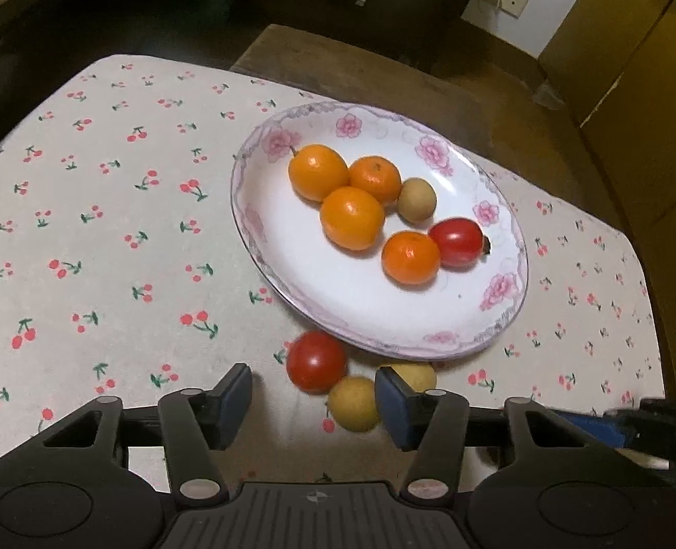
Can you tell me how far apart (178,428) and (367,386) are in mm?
105

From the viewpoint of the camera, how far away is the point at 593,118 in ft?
2.800

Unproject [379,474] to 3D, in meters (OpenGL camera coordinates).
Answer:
(0.021, -0.096, -0.169)

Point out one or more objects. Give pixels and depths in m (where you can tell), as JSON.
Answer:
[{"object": "cherry-print cloth", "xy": [85, 246], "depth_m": 0.178}, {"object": "tan longan", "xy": [416, 199], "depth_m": 0.237}, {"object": "red tomato", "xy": [454, 241], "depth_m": 0.222}, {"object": "floral plate", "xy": [265, 246]}]

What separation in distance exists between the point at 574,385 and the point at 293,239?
21.9 cm

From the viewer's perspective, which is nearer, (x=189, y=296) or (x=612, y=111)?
(x=189, y=296)

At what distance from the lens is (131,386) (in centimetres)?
15.3

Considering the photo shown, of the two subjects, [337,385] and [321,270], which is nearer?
[337,385]

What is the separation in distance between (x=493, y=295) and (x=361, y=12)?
2.853 feet

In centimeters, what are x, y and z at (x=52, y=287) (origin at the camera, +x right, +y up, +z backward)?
(-14.6, -0.6, -16.0)

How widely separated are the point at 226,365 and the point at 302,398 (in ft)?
0.130

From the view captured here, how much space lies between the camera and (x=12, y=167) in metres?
0.182

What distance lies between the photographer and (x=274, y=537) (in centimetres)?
4.7

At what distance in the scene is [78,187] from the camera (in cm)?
19.3

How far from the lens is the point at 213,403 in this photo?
0.336 feet

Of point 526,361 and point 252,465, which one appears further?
point 526,361

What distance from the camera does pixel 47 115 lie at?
0.697ft

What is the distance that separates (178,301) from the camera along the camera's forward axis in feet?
0.597
